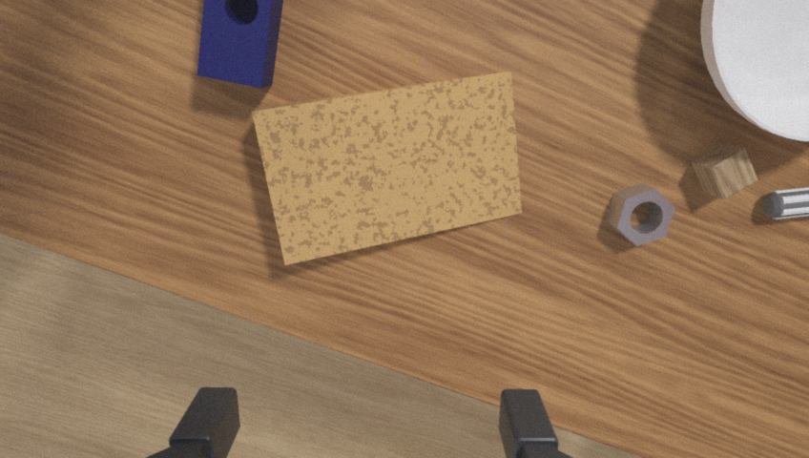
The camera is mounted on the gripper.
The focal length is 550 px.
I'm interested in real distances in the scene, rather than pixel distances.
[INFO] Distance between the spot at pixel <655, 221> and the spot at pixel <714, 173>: 51 mm
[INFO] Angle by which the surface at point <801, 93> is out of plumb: 48°
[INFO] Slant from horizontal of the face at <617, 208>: 89°
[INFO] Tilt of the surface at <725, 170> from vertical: 90°
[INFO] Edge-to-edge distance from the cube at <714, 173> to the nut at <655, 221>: 31 mm
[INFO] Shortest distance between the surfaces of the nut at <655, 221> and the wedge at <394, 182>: 66 mm
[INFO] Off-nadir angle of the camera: 17°
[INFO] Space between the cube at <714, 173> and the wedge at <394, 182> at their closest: 129 mm
